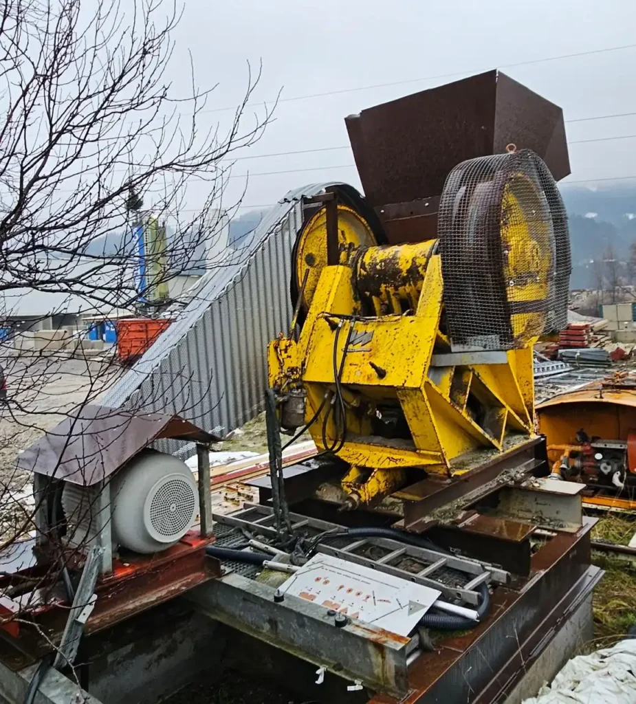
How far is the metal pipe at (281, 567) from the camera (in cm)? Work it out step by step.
Endpoints: (263, 562), (298, 570)
Physical span ≈ 18.6 cm
Span in pixels = √((298 - 263)² + (570 - 562)²) = 36 px
Focal length ≈ 640 px
Distance from the camera = focal length × physical span / span in pixels = 640 × 18.6 / 36 = 330.7 cm
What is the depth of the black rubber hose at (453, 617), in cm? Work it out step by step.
Endpoints: (418, 625), (490, 596)
Physical span ≈ 33.8 cm
Span in pixels = √((490 - 418)² + (625 - 596)²) = 78 px
Distance from the camera = focal length × physical span / span in pixels = 640 × 33.8 / 78 = 277.3 cm
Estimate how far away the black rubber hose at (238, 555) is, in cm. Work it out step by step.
Endpoints: (205, 549), (270, 560)
Physical span ≈ 35.6 cm
Span in pixels = √((270 - 205)² + (560 - 549)²) = 66 px
Distance from the camera = focal length × physical span / span in pixels = 640 × 35.6 / 66 = 345.2 cm
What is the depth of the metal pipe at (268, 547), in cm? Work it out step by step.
Endpoints: (249, 540), (287, 555)
Physical span ≈ 23.0 cm
Span in pixels = √((287 - 249)² + (555 - 540)²) = 41 px
Distance from the camera = focal length × physical span / span in pixels = 640 × 23.0 / 41 = 359.0 cm
